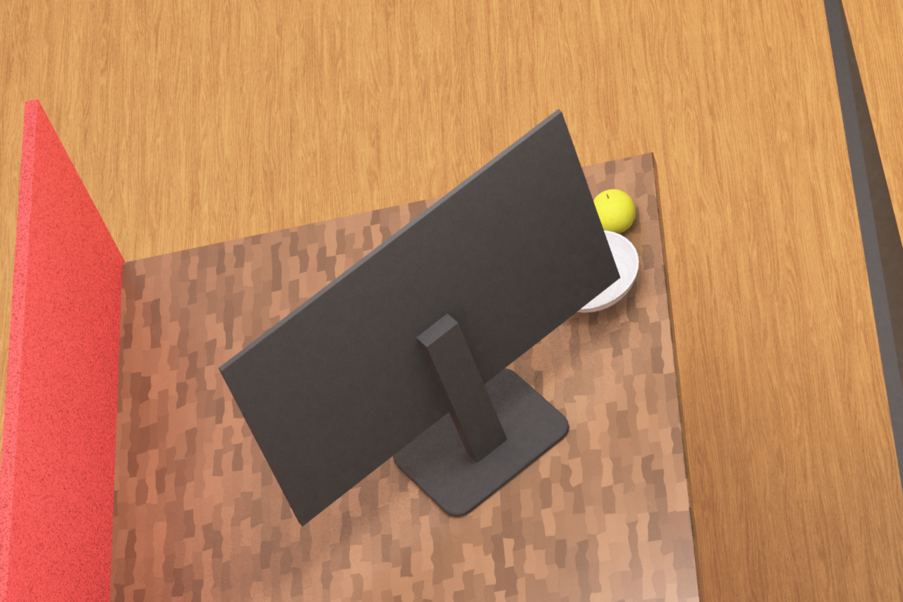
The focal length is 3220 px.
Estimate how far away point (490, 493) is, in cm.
451.0
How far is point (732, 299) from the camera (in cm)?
568.7
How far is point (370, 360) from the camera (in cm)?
433.3
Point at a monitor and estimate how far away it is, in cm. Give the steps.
Position in the image: (433, 340)
Edges: (281, 488), (607, 239)
Span in pixels = √((607 − 281)² + (488 − 239)²) = 410 px
Physical span ≈ 57.8 cm
Depth = focal length × physical span ÷ span in pixels = 3220 × 57.8 ÷ 410 = 453.9 cm
